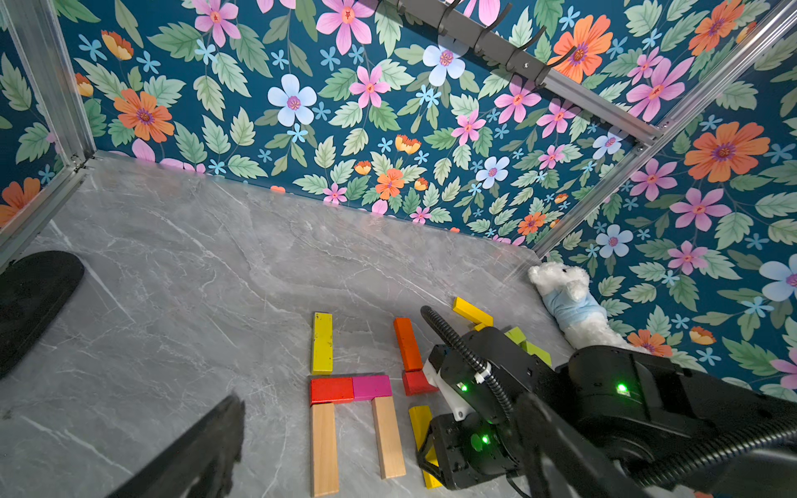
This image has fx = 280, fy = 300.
> Along the approach direction, how far must the gripper still advance to reach the yellow block at <322, 329>?
A) 13 cm
B) 28 cm
B) 28 cm
> What is the Euclidean distance from the gripper fingertips to the red block at <333, 389>?
A) 7 cm
B) 33 cm
C) 11 cm
D) 19 cm
B) 33 cm
> Under 80 cm from my fingertips to the orange block at <411, 355>?
A) No
B) Yes
B) Yes
> Check: the yellow block at <322, 329> lies to the left of the end effector?
A) Yes
B) No
A) Yes
> I want to know the distance between the gripper fingertips and the pink block at <372, 386>.
A) 8 cm
B) 35 cm
C) 16 cm
B) 35 cm
